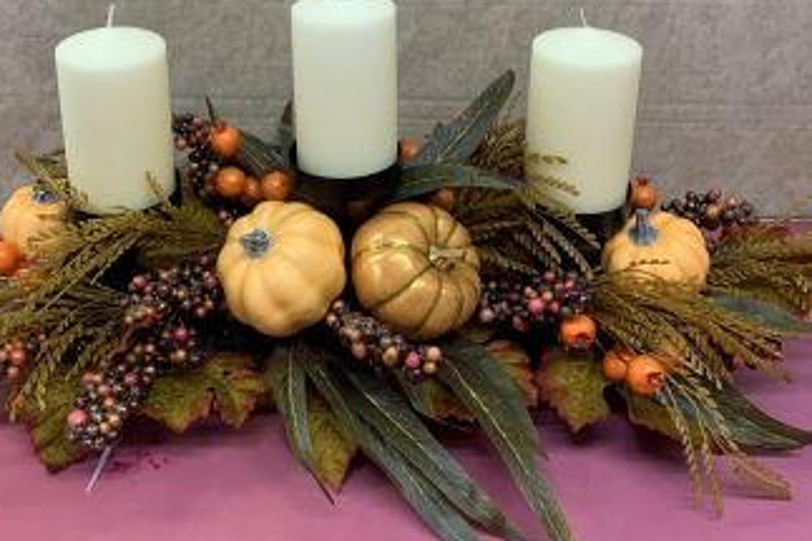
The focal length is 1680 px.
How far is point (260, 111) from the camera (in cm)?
131.7
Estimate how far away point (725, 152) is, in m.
1.323
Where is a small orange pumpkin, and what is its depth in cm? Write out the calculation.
Location: (416, 270)
Edges: (378, 215), (456, 328)
Apparent size = sqrt((456 - 378)**2 + (328 - 215)**2) = 137 px
Real size ~ 8.6 cm
Distance from the camera = focal length * real size / apparent size = 1680 * 8.6 / 137 = 105.5 cm
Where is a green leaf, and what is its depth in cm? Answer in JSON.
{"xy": [509, 434], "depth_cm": 100.3}
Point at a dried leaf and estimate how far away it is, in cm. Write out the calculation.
Location: (207, 393)
Edges: (139, 411), (262, 378)
Apparent size = sqrt((262 - 139)**2 + (411 - 378)**2) = 127 px
Real size ~ 8.0 cm
Distance from the camera = focal length * real size / apparent size = 1680 * 8.0 / 127 = 105.8 cm
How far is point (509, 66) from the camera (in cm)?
129.4
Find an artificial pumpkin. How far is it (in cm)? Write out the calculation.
Location: (282, 267)
Edges: (255, 328), (310, 207)
Apparent size = sqrt((310 - 255)**2 + (328 - 207)**2) = 133 px
Real size ~ 8.3 cm
Distance from the camera = focal length * real size / apparent size = 1680 * 8.3 / 133 = 104.8 cm
